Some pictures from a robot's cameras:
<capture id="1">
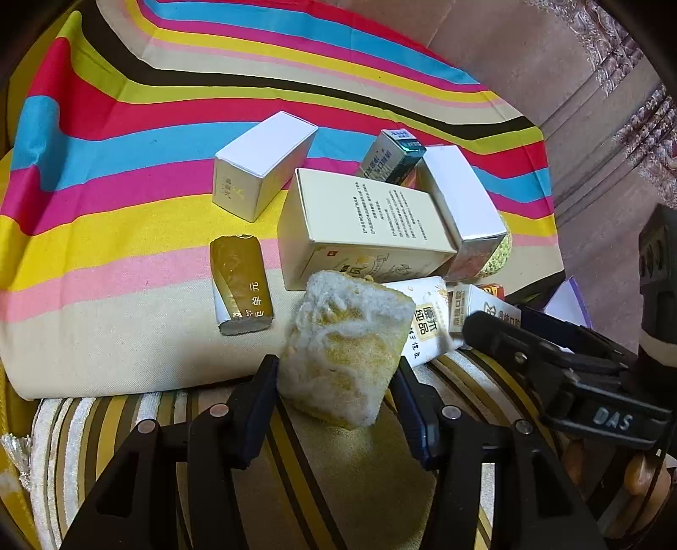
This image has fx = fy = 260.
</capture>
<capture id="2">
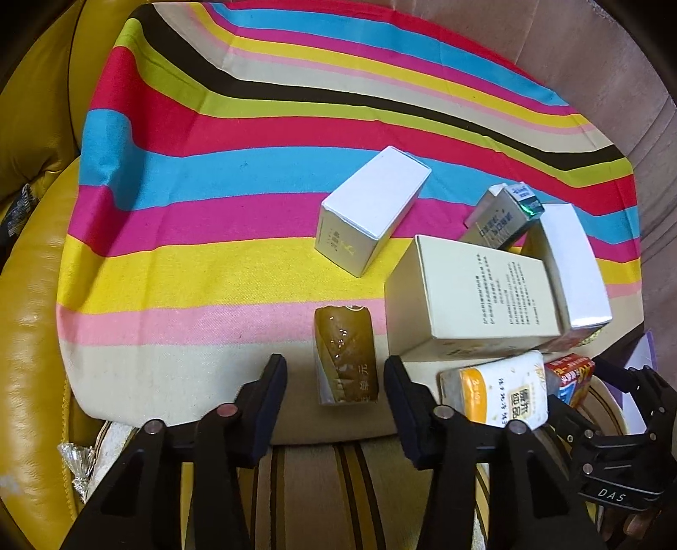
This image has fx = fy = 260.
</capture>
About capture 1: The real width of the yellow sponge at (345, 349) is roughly 45 millimeters.
